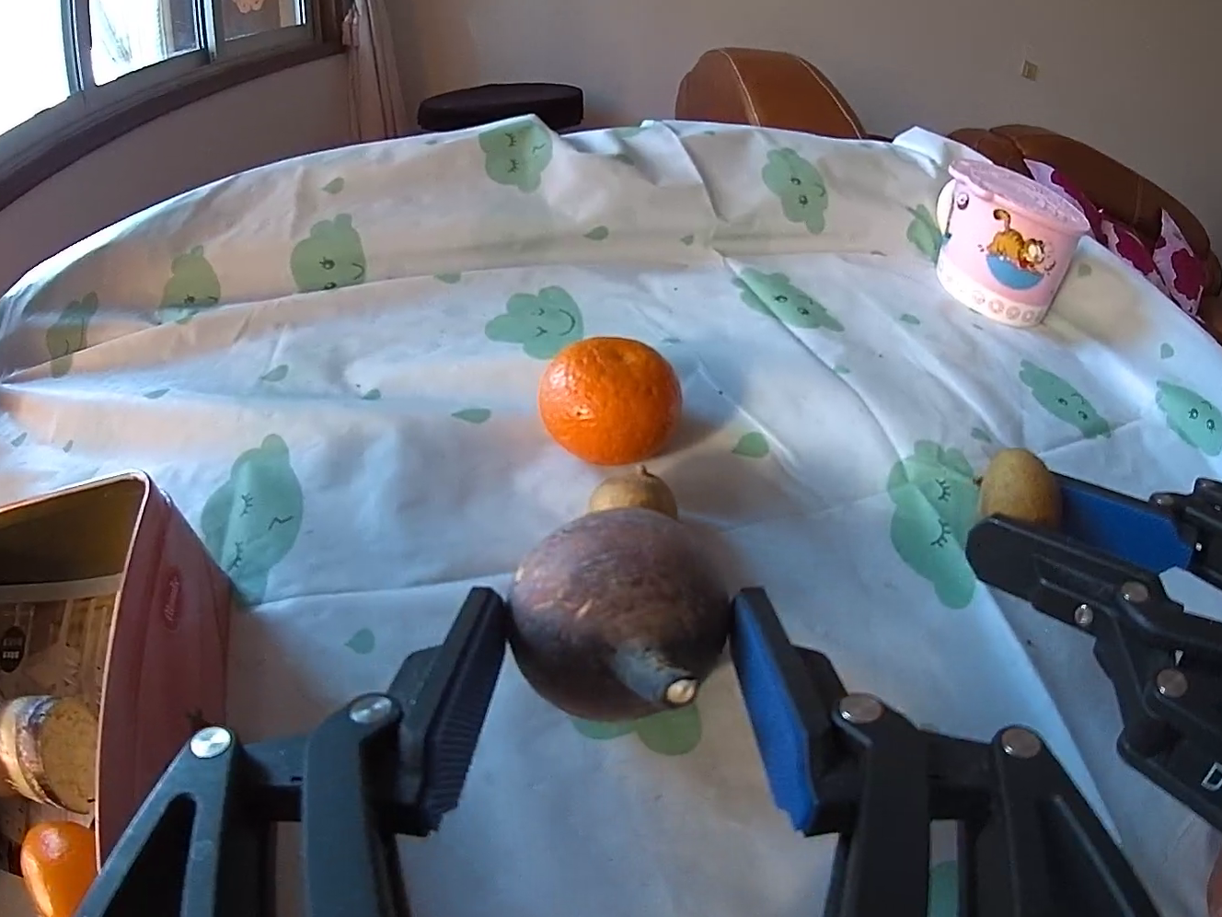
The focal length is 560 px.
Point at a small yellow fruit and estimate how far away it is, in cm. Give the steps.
Pixel: (634, 487)
Edges: (596, 487), (672, 493)
Span in pixels = √((672 - 596)² + (493 - 487)²) = 76 px
Physical span ≈ 2.1 cm
Depth = focal length · physical span / span in pixels = 560 · 2.1 / 76 = 15.5 cm
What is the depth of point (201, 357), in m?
0.22
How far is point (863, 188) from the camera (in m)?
0.33
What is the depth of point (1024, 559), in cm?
10.5
